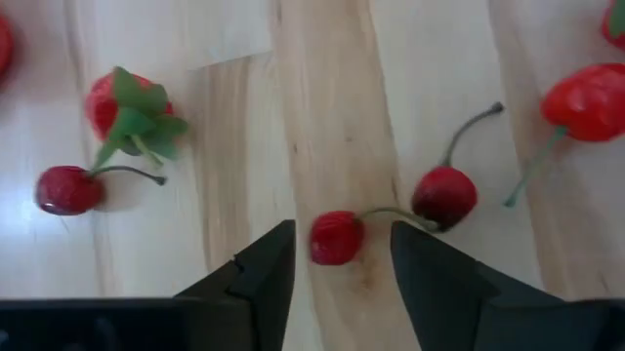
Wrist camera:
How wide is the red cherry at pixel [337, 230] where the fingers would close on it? Around 20 millimeters
